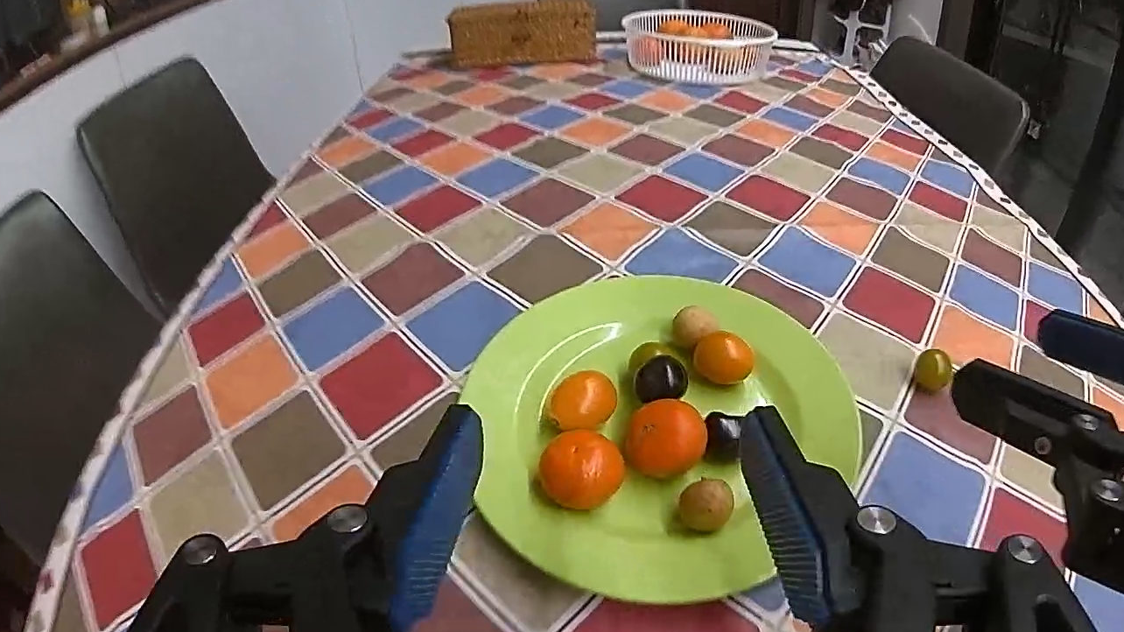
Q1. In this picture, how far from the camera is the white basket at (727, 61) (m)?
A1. The white basket at (727, 61) lies at roughly 0.799 meters from the camera.

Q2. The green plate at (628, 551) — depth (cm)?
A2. The estimated depth of the green plate at (628, 551) from the camera is 22.3 centimeters.

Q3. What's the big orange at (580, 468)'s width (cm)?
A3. The span of the big orange at (580, 468) from edge to edge is 3.8 centimeters.

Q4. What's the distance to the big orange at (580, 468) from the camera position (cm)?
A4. Looking through the camera, the big orange at (580, 468) is about 23.4 centimeters away.

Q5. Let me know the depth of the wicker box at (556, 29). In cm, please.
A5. The wicker box at (556, 29) appears at a camera distance of 84.3 centimeters.

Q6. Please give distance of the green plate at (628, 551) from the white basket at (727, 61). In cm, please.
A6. distance from the green plate at (628, 551) to the white basket at (727, 61) is roughly 76.6 centimeters

